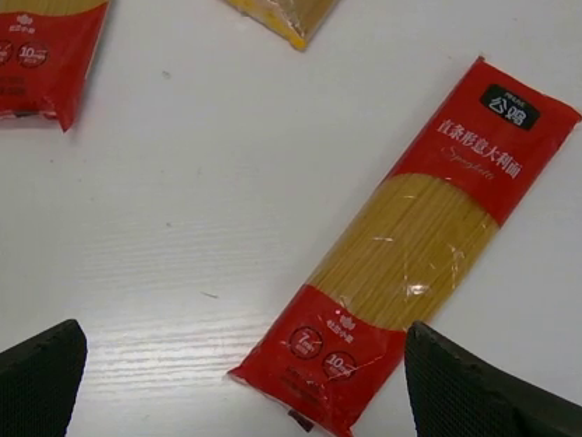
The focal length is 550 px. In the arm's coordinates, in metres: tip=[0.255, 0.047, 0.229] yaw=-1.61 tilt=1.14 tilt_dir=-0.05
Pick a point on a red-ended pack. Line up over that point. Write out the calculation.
Red-ended pack: at (426, 224)
Where the gripper would land: (249, 376)
Gap right in the picture ~ 0.113 m
Gap up in the picture ~ 0.097 m
Picture right, in the arm's axes = (cos(yaw), sin(yaw)) = (cos(-1.61), sin(-1.61)) = (-0.039, -0.999)
Picture up, in the arm's axes = (-sin(yaw), cos(yaw)) = (0.999, -0.039)
Move = gap right * picture right + gap up * picture up = 0.113 * (-0.039, -0.999) + 0.097 * (0.999, -0.039) = (0.092, -0.117) m
Target = tip + move = (0.255, 0.047) + (0.092, -0.117) = (0.347, -0.070) m
Distance to move = sqrt(0.092**2 + (-0.117)**2) = 0.149 m
Already lined up (within 0.02 m)? 0.149 >= 0.02, so no
